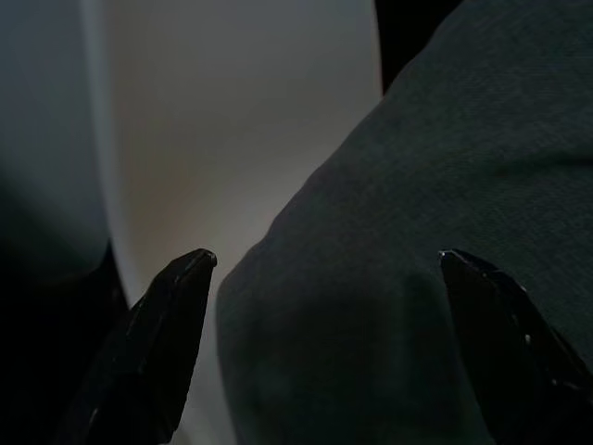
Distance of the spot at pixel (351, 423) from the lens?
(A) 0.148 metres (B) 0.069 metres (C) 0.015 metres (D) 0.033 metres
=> (A)
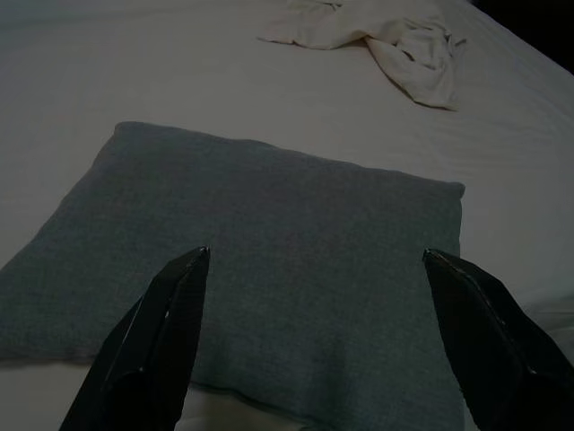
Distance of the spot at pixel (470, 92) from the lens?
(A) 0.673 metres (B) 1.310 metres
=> (A)
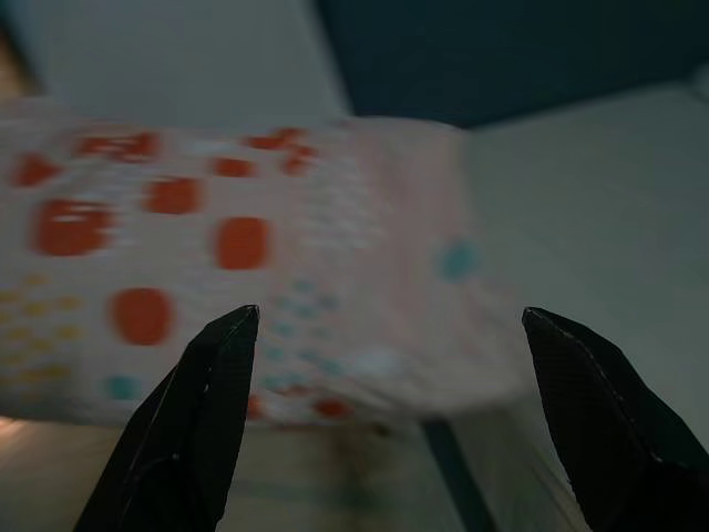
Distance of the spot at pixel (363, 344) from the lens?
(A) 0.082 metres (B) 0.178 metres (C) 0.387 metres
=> (C)
